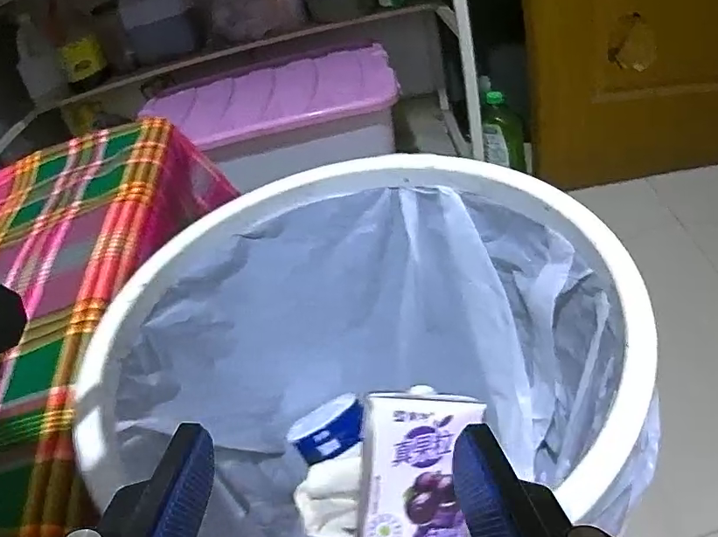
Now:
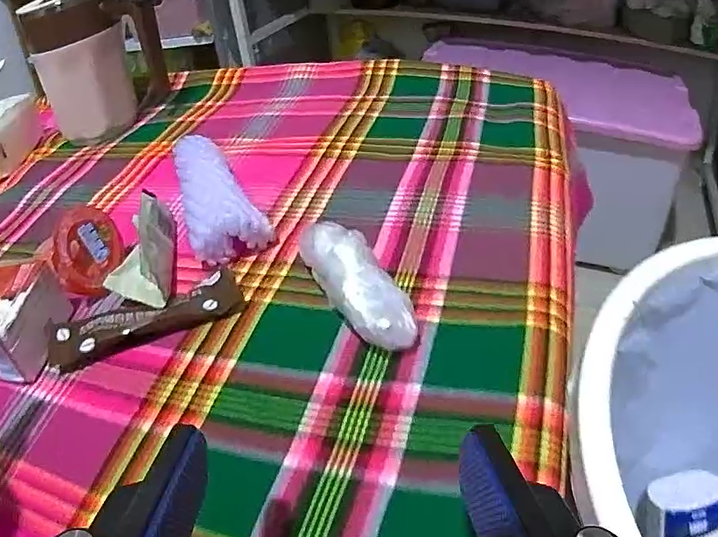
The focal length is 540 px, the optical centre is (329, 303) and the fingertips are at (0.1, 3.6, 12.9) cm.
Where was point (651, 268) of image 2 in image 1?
[170, 247]
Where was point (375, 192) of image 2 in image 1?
[1, 274]
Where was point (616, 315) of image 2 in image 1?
[121, 303]
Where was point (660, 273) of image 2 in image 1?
[177, 249]
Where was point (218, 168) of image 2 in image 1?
out of view
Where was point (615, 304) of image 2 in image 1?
[124, 293]
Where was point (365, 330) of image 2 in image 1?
out of view
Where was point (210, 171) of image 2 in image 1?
out of view
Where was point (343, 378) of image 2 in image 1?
out of view
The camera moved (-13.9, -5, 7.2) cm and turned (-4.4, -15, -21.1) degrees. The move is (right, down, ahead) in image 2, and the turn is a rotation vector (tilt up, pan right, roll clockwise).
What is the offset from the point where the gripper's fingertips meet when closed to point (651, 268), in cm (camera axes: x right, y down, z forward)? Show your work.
Same point in image 1: (170, 247)
Lens distortion: too large to triangulate
Depth by eye ≈ 21.4 cm
Right of the camera ≈ 14.7 cm
Down from the camera ≈ -1.6 cm
From the fingertips = (right, down, depth) - fingertips = (14.7, -1.6, 21.4) - (0.1, 3.6, 12.9) = (14.6, -5.2, 8.5) cm
Is that point where the fingertips would close? no
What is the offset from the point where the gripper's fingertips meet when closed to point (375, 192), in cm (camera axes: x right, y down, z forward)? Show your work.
Same point in image 1: (1, 274)
Lens distortion: too large to triangulate
Depth by eye ≈ 29.7 cm
Right of the camera = (x - centre x) × depth / focal length = (375 - 329) × 29.7 / 540 = 2.5 cm
Down from the camera = (y - centre y) × depth / focal length = (192 - 303) × 29.7 / 540 = -6.1 cm
From the fingertips = (right, down, depth) - fingertips = (2.5, -6.1, 29.7) - (0.1, 3.6, 12.9) = (2.4, -9.7, 16.8) cm
Is that point where the fingertips would close? no
